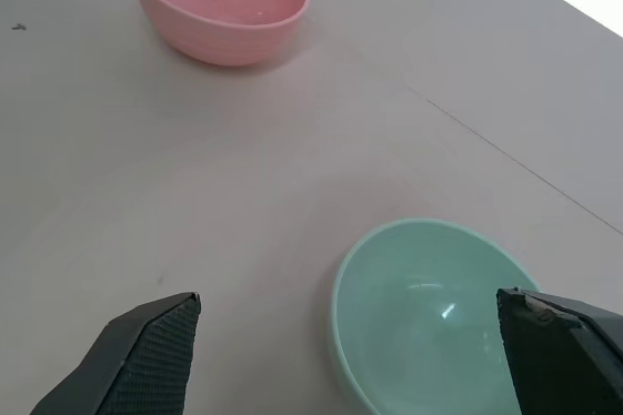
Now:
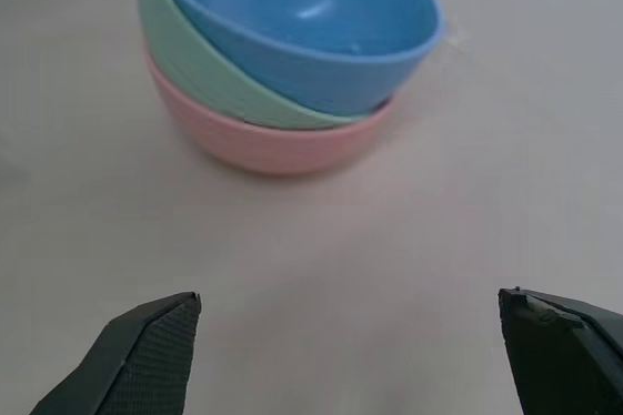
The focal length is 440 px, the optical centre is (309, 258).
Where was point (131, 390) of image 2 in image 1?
on the gripper
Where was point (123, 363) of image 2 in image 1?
on the gripper
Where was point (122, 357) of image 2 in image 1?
on the gripper
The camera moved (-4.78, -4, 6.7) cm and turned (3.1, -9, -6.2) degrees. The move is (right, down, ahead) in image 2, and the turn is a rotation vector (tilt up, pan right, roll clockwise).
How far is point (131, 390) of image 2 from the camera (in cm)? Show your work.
Same point in image 1: it moves with the camera, so can't triangulate
Estimated depth ≈ 6.6 cm
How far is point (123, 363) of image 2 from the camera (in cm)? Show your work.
Same point in image 1: it moves with the camera, so can't triangulate
Estimated depth ≈ 6.6 cm
